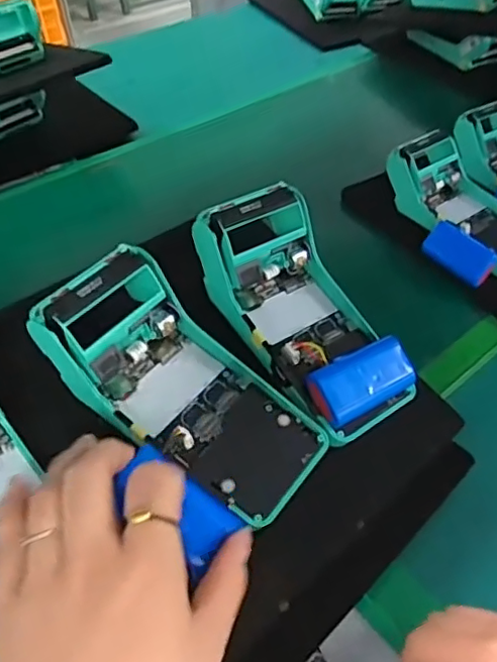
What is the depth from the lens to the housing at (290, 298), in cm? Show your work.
Edges: (228, 201), (366, 432)
Physical size parallel to the image plane ≈ 17.2 cm
Apparent size = √((366 − 228)² + (432 − 201)²) = 269 px
Focal length ≈ 590 px
Depth = focal length × physical size / apparent size = 590 × 17.2 / 269 = 37.7 cm
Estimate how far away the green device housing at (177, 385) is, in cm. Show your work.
Edges: (68, 281), (287, 502)
Physical size parallel to the image plane ≈ 18.2 cm
Apparent size = √((287 − 68)² + (502 − 281)²) = 311 px
Depth = focal length × physical size / apparent size = 590 × 18.2 / 311 = 34.5 cm
